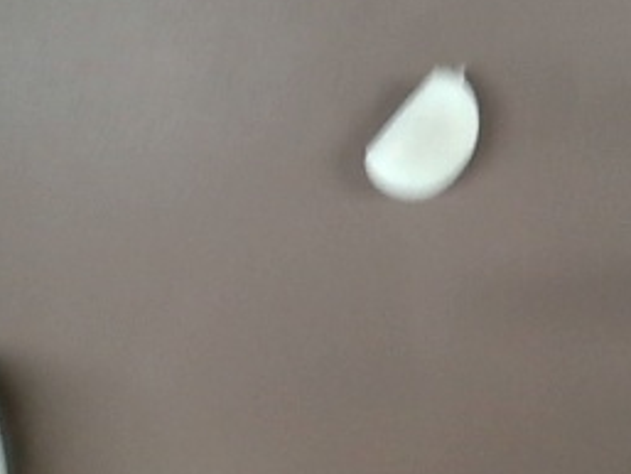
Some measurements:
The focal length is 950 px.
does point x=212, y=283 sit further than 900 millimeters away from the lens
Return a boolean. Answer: false
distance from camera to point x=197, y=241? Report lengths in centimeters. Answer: Depth: 52.0 centimeters.
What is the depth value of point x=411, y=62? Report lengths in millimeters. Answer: Its depth is about 492 millimeters.
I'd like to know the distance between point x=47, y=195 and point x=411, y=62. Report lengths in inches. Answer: 8.2 inches or so.
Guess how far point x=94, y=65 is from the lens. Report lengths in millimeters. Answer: It's about 509 millimeters away.
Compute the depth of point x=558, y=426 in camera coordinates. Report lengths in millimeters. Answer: Somewhere near 516 millimeters.
